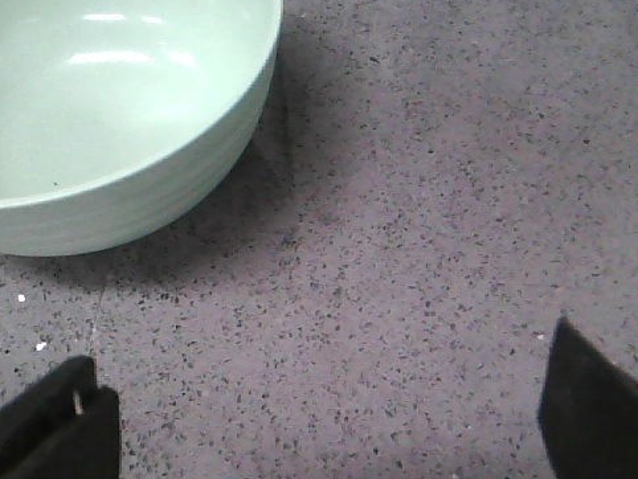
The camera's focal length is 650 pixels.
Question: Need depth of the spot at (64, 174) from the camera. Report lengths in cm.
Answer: Roughly 32.0 centimeters.

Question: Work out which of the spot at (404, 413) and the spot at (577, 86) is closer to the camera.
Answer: The spot at (404, 413).

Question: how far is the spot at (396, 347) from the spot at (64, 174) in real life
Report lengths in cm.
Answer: Roughly 18.1 centimeters.

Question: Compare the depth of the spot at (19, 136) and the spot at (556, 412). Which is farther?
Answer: The spot at (19, 136).

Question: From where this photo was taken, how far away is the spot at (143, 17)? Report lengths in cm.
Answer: Roughly 34.7 centimeters.

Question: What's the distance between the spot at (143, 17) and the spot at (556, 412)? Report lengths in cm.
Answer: Roughly 30.9 centimeters.

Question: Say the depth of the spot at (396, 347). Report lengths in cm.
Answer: Roughly 28.5 centimeters.

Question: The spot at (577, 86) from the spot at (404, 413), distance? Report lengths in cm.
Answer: Roughly 21.0 centimeters.

